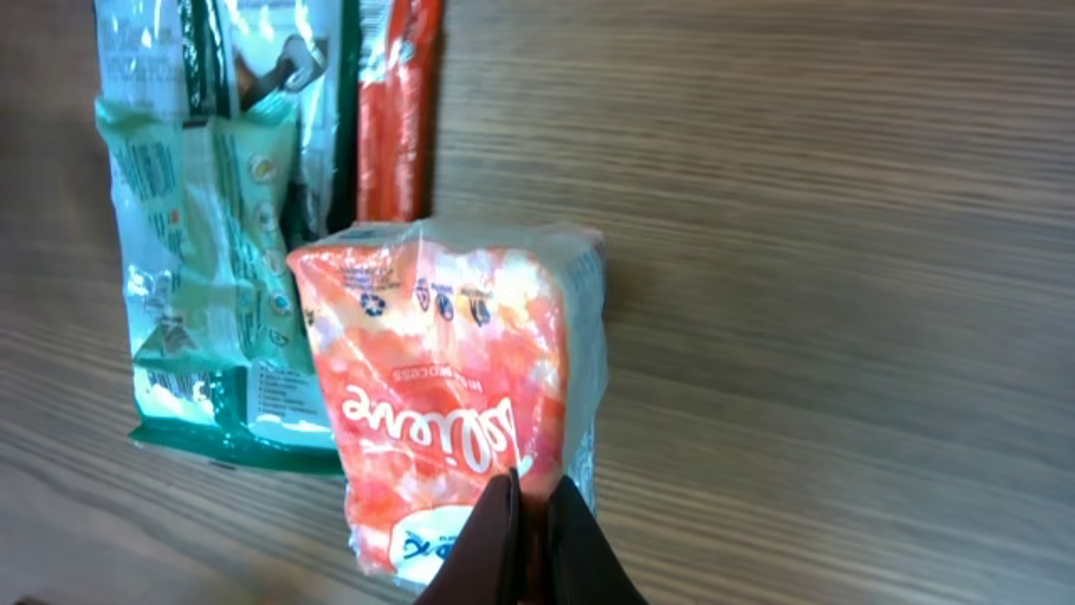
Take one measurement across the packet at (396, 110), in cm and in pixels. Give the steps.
Physical span: about 3.0 cm
Edges: (360, 110), (433, 111)
Span in pixels = sqrt((433 - 360)^2 + (111 - 110)^2) = 73 px
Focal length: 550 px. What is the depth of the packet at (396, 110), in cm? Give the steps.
Depth = focal length * physical span / span in pixels = 550 * 3.0 / 73 = 22.6 cm
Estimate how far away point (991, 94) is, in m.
0.174
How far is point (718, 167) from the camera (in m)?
0.202
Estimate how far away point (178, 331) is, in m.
0.229
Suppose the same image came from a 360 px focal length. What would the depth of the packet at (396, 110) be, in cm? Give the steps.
Depth = focal length * physical span / span in pixels = 360 * 3.0 / 73 = 14.8 cm
